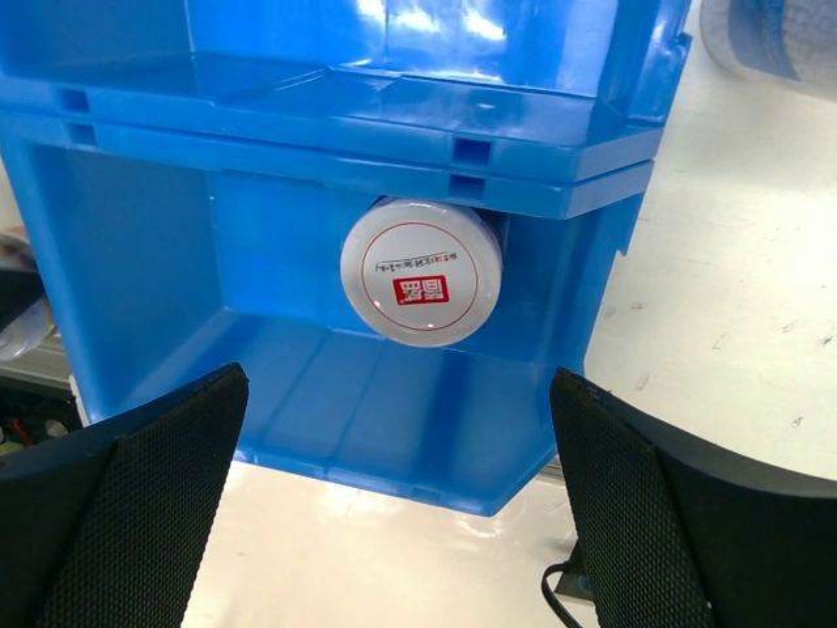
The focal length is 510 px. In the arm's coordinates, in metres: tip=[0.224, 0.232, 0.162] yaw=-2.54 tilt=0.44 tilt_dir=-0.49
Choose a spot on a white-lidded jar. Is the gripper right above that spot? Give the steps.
White-lidded jar: pixel (420, 262)
Where the gripper would land: (433, 299)
Gap right in the picture ≈ -0.005 m
Gap up in the picture ≈ 0.014 m
Picture right, in the arm's axes = (cos(yaw), sin(yaw)) = (cos(-2.54), sin(-2.54)) = (-0.824, -0.566)
Picture up, in the arm's axes = (-sin(yaw), cos(yaw)) = (0.566, -0.824)
Move = gap right × picture right + gap up × picture up = -0.005 × (-0.824, -0.566) + 0.014 × (0.566, -0.824) = (0.012, -0.009) m
Target = tip + move = (0.224, 0.232) + (0.012, -0.009) = (0.236, 0.223) m
Distance to move = √(0.012² + (-0.009)²) = 0.015 m
Lined up (within 0.02 m)? 0.015 < 0.02, so yes
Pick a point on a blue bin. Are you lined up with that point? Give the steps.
Blue bin: pixel (196, 156)
Where the gripper would land: (433, 299)
Gap right in the picture ≈ -0.079 m
Gap up in the picture ≈ 0.052 m
Picture right, in the arm's axes = (cos(yaw), sin(yaw)) = (cos(-2.54), sin(-2.54)) = (-0.824, -0.566)
Picture up, in the arm's axes = (-sin(yaw), cos(yaw)) = (0.566, -0.824)
Move = gap right × picture right + gap up × picture up = -0.079 × (-0.824, -0.566) + 0.052 × (0.566, -0.824) = (0.095, 0.002) m
Target = tip + move = (0.224, 0.232) + (0.095, 0.002) = (0.319, 0.234) m
Distance to move = √(0.095² + 0.002²) = 0.095 m
Lined up (within 0.02 m)? 0.095 ≥ 0.02, so no
